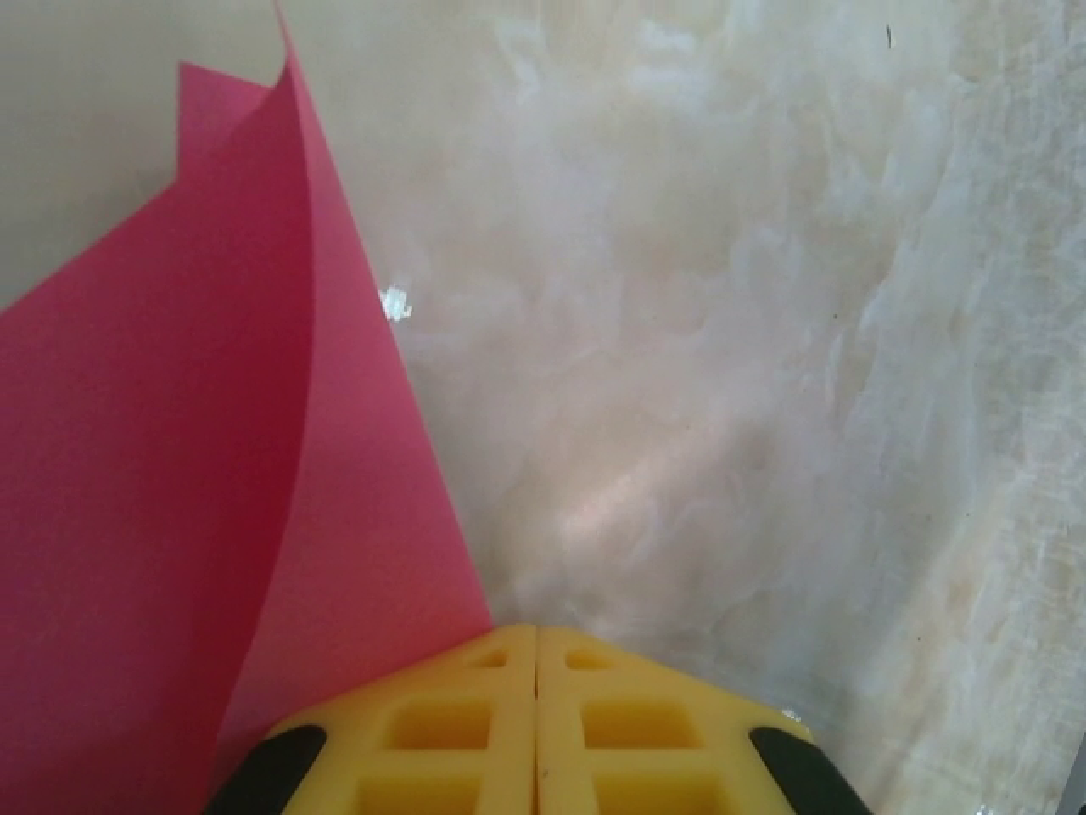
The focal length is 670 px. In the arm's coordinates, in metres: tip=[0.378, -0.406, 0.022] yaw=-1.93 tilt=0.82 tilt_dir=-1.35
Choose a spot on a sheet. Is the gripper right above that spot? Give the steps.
Sheet: pixel (204, 442)
Going straight down, the gripper lands at: (525, 651)
Error right in the image: about -0.043 m
Error up in the image: about 0.032 m
Image right, in the arm's axes = (cos(yaw), sin(yaw)) = (cos(-1.93), sin(-1.93)) = (-0.352, -0.936)
Image up, in the arm's axes = (-sin(yaw), cos(yaw)) = (0.936, -0.352)
Move = error right * image right + error up * image up = -0.043 * (-0.352, -0.936) + 0.032 * (0.936, -0.352) = (0.045, 0.029) m
Goal = tip + move = (0.378, -0.406) + (0.045, 0.029) = (0.423, -0.377) m
Length of the move = sqrt(0.045^2 + 0.029^2) = 0.054 m
Lined up (within 0.02 m)? 0.054 >= 0.02, so no
